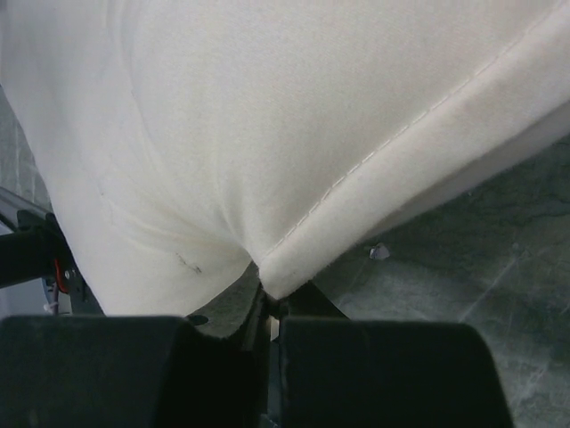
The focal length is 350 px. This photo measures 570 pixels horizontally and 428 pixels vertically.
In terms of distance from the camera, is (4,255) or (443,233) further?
(4,255)

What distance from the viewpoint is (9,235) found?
41.4cm

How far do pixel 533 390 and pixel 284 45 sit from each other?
167 mm

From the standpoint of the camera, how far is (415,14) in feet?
0.261

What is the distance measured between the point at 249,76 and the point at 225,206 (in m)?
0.042

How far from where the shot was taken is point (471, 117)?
2.88 inches

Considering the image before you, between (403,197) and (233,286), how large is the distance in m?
0.052

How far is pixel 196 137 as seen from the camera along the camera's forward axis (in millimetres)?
125

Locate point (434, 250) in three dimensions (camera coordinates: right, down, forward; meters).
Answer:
(0.065, 0.017, 0.161)

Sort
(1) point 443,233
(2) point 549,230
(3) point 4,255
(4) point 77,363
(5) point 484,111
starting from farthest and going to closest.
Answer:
(3) point 4,255 > (1) point 443,233 > (2) point 549,230 > (5) point 484,111 > (4) point 77,363

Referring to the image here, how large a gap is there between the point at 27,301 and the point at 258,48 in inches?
25.78

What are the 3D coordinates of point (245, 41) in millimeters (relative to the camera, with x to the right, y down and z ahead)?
(-14, -52, 106)

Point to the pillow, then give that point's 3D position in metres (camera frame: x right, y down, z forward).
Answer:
(267, 117), at (-0.007, -0.028, 0.102)

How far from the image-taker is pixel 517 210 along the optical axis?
0.138 metres

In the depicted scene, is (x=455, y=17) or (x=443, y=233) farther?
(x=443, y=233)

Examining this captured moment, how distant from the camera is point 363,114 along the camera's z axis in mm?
88

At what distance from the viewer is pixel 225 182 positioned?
0.115 meters

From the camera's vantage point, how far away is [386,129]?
8.6cm
